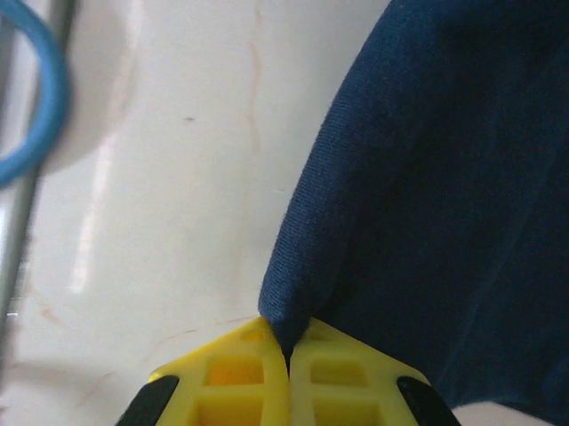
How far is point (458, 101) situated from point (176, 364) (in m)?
0.150

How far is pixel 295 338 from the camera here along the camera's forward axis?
0.258 ft

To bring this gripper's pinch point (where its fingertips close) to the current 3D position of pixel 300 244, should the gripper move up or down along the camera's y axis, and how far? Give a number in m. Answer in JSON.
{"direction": "up", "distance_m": 0.026}

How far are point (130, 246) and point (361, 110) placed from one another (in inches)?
4.88

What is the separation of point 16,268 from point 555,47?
0.261 metres

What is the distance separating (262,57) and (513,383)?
8.13 inches

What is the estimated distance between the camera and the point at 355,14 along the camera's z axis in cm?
15.8

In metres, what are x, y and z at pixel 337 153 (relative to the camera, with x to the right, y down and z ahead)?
(0.012, -0.013, 0.079)

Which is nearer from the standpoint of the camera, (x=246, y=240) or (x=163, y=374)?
(x=163, y=374)

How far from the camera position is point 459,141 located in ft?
0.512

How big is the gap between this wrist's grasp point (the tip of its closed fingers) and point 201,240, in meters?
0.081

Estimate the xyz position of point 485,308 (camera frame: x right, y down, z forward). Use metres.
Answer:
(0.102, 0.048, 0.173)

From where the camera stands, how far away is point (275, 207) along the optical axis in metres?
0.163

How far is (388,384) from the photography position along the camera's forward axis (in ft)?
0.200

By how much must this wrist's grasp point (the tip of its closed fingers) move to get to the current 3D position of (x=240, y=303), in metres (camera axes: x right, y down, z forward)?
(-0.022, 0.010, 0.073)

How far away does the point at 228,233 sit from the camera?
16.3 cm

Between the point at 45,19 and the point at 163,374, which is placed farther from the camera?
the point at 45,19

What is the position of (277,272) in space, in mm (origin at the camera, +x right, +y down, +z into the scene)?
(-1, 14, 82)

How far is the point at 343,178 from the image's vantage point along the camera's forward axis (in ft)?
0.261

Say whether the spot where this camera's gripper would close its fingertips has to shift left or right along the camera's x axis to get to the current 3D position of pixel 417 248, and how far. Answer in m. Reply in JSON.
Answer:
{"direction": "right", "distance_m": 0.059}

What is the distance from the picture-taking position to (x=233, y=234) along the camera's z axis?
0.163m

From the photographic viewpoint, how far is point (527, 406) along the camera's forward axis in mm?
186

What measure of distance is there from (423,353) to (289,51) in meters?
0.153

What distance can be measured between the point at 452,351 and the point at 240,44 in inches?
6.85

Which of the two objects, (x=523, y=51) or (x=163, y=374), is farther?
(x=523, y=51)
